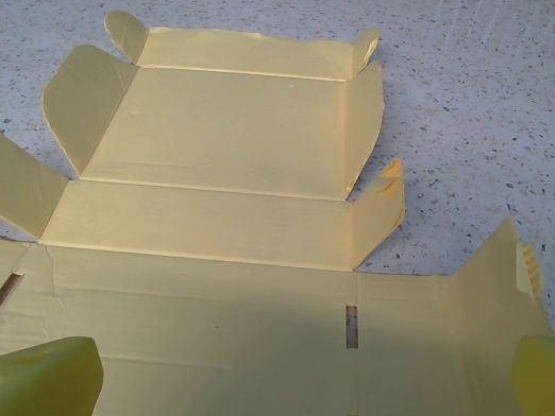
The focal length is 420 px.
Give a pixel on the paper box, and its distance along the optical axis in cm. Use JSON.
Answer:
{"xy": [234, 136], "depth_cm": 24.3}

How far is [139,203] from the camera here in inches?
8.40

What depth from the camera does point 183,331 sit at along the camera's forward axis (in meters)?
0.172

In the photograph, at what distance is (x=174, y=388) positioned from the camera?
159mm

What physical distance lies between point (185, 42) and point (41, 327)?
0.703ft

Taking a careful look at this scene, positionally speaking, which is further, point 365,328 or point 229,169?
point 229,169

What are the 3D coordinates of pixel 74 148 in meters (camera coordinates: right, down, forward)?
(-0.107, -0.032, 0.225)

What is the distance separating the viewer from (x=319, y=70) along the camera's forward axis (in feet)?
0.925

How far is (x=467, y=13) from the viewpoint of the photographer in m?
0.333

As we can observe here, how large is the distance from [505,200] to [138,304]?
0.616ft

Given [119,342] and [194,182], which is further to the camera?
[194,182]

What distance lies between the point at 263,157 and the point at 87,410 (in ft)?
0.527

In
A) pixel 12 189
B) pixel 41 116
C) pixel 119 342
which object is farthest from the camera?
pixel 41 116

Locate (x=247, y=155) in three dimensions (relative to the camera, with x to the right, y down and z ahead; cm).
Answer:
(-1.7, -2.9, 23.4)

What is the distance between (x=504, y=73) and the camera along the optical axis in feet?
0.923

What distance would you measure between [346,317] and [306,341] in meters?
0.020

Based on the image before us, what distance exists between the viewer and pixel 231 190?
0.715 feet

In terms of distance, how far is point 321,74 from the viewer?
0.915 ft
